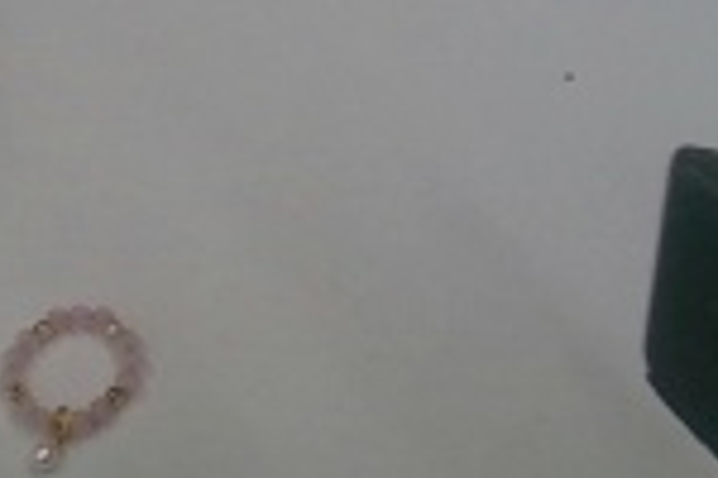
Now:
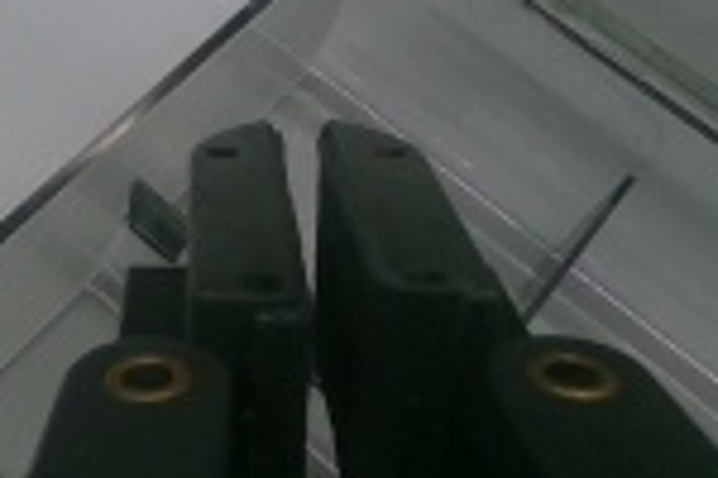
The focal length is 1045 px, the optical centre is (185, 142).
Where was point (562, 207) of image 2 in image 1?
out of view
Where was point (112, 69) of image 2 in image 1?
out of view
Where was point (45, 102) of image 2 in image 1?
out of view
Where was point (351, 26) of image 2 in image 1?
out of view
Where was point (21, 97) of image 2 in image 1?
out of view
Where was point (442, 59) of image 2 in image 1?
out of view
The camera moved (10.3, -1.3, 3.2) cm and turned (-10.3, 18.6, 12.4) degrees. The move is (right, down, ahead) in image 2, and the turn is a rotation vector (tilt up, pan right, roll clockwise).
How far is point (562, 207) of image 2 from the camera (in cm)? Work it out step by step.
In image 1: out of view, so can't triangulate
Depth ≈ 19.7 cm
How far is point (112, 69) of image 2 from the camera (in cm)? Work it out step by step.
In image 1: out of view, so can't triangulate
Depth ≈ 20.6 cm
